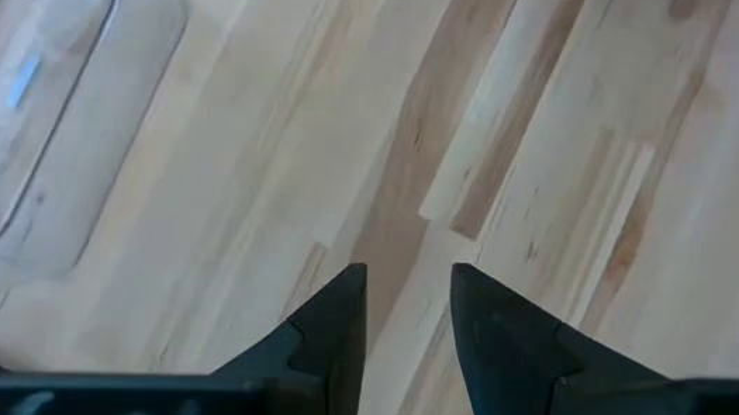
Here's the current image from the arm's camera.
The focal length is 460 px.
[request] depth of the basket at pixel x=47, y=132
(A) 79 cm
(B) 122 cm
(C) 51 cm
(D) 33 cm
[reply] (D)
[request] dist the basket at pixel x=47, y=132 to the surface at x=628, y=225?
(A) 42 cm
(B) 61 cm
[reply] (A)
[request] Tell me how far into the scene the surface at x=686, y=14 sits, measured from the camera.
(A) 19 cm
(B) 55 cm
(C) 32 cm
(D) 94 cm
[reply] (C)
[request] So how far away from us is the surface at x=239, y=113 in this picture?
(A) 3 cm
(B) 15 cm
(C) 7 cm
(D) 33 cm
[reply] (D)
